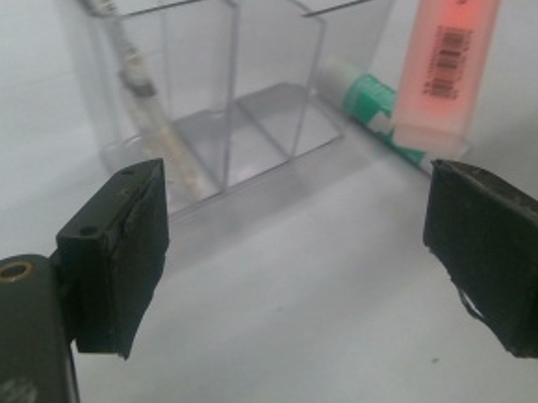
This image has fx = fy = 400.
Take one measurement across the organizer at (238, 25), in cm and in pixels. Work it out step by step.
True span ≈ 13.4 cm
Edges: (87, 107), (383, 26)
Span in pixels = √((383 − 87)² + (107 − 26)²) = 307 px
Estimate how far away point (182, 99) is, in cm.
14.7
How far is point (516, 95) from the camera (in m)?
0.278
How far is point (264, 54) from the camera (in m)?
0.146
